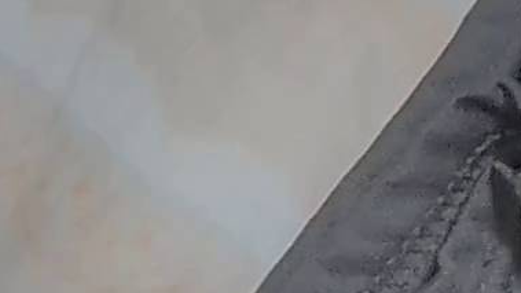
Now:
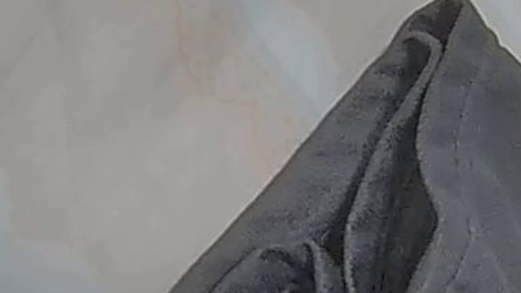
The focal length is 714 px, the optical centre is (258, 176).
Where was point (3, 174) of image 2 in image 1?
[147, 70]
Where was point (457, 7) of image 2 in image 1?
out of view
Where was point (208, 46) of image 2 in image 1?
out of view
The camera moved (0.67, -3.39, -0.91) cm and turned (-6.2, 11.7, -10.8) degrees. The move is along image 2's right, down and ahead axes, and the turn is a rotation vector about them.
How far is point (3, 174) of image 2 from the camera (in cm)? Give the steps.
Same point in image 1: (147, 70)
Lens distortion: too large to triangulate
Depth by eye ≈ 11.5 cm
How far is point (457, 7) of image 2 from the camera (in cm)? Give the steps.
Same point in image 1: out of view, so can't triangulate
Depth by eye ≈ 17.0 cm
